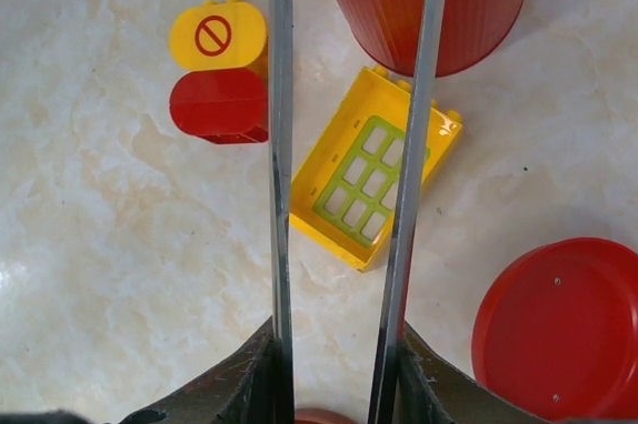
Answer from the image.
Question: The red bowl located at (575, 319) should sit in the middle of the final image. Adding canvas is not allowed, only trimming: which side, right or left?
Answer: left

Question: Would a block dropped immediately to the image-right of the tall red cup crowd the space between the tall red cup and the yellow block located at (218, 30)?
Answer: no

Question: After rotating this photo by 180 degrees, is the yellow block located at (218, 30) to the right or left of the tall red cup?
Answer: right

